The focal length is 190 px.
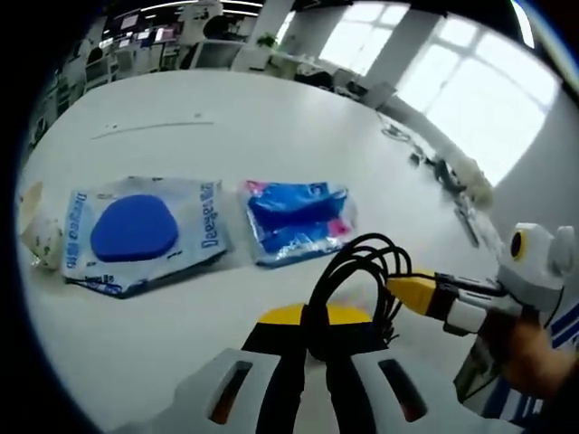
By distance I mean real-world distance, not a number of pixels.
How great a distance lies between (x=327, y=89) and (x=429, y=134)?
129.9 centimetres

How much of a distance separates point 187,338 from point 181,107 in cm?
44.2

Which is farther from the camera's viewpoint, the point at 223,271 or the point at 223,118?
the point at 223,118

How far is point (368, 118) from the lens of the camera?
76.8cm

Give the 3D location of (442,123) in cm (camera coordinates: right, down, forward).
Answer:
(148.0, -109.5, 151.2)

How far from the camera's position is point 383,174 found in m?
0.423

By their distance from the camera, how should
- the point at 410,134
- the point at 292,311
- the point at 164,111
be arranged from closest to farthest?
the point at 292,311 < the point at 164,111 < the point at 410,134

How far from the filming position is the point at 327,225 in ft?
0.785

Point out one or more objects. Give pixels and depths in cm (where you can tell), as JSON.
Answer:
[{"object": "black cable coil", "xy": [357, 280]}, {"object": "table", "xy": [271, 117], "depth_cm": 38.9}]

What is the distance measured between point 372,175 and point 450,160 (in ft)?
3.631

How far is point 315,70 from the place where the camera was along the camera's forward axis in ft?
6.473

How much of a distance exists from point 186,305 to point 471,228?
0.820 metres

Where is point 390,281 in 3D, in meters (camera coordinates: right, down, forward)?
(0.073, 0.052, 0.154)

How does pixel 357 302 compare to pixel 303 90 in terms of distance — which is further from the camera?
pixel 303 90

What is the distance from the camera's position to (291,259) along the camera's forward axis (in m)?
0.196

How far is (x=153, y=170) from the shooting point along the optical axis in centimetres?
18.9

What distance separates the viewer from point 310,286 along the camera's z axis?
0.619 ft

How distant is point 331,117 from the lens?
21.76 inches
